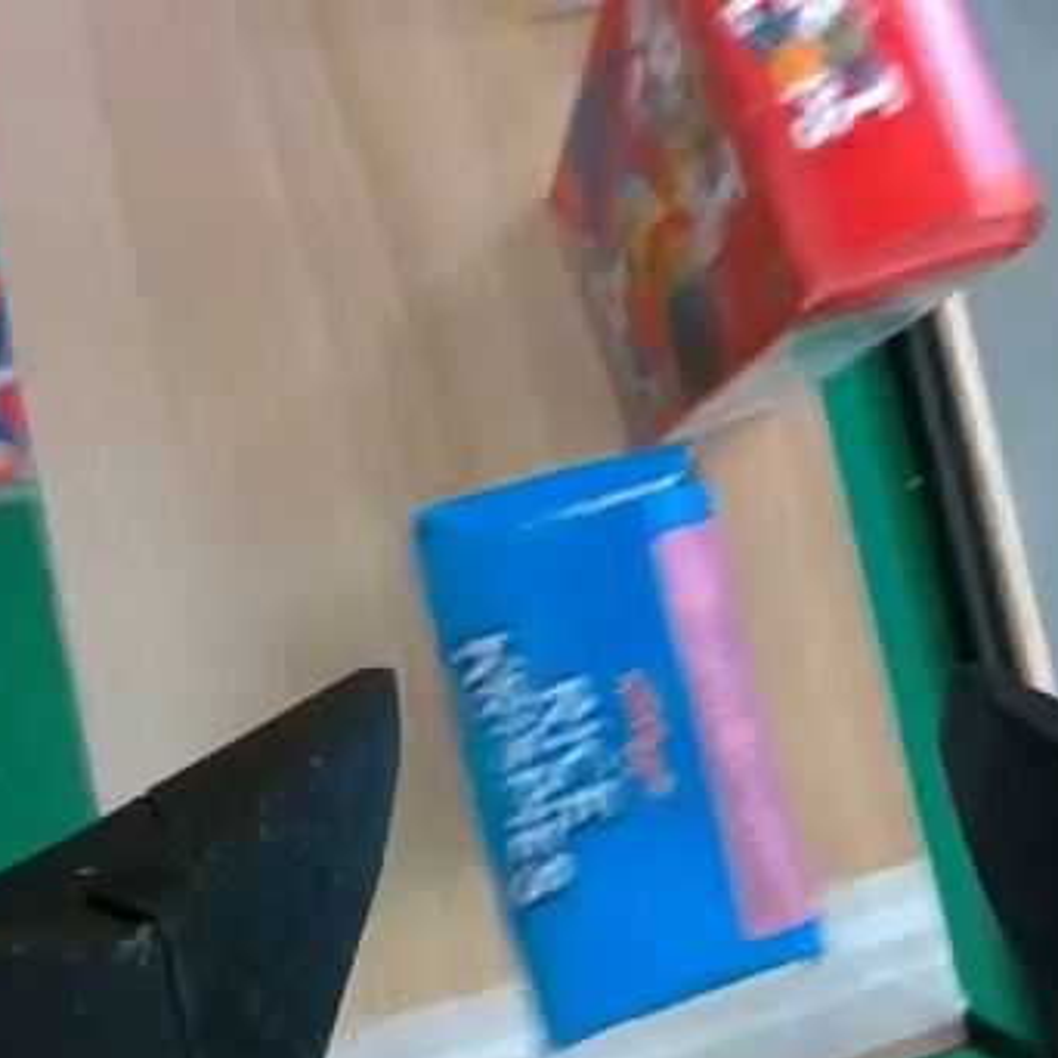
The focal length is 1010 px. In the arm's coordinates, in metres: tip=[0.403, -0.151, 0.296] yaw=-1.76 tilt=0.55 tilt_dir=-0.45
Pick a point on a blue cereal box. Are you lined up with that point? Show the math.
Blue cereal box: pixel (617, 737)
Where the gripper would land: (651, 720)
Offset right in the picture ≈ -0.005 m
Offset up in the picture ≈ -0.002 m
Picture right, in the arm's axes = (cos(yaw), sin(yaw)) = (cos(-1.76), sin(-1.76)) = (-0.188, -0.982)
Picture up, in the arm's axes = (-sin(yaw), cos(yaw)) = (0.982, -0.188)
Move = offset right · picture right + offset up · picture up = -0.005 · (-0.188, -0.982) + (-0.002) · (0.982, -0.188) = (-0.001, 0.005) m
Target = tip + move = (0.403, -0.151) + (-0.001, 0.005) = (0.402, -0.146) m
Distance to move = √((-0.001)² + 0.005²) = 0.005 m
Lined up (within 0.02 m)? 0.005 < 0.02, so yes
